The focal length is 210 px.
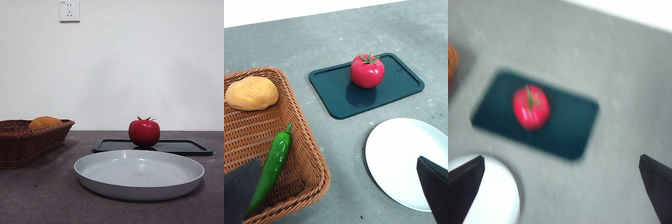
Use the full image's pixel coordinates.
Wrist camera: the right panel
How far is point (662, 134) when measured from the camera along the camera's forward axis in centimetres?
49.5

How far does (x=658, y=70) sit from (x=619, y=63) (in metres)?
0.10

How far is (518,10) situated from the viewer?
58.8 centimetres

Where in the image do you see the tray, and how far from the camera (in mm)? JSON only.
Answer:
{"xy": [568, 126], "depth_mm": 483}

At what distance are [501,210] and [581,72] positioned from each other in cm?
35.9

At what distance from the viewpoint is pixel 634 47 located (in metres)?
0.57

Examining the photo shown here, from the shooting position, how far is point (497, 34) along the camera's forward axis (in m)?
0.56

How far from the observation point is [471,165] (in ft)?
0.35

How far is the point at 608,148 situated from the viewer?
47.7 centimetres

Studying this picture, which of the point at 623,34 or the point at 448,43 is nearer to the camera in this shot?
the point at 448,43

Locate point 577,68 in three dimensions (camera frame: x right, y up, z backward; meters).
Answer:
(0.046, 0.112, -0.539)

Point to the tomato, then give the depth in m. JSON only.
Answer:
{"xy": [531, 107], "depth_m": 0.425}

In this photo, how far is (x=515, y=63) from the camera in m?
0.53

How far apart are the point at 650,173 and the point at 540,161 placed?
14.59 inches

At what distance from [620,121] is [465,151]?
1.163 ft

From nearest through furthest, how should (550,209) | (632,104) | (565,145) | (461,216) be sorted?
(461,216) < (550,209) < (565,145) < (632,104)

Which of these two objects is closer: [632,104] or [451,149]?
[451,149]

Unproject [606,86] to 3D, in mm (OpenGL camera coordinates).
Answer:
(117, 65, -528)

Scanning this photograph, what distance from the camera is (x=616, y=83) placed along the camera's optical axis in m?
0.53
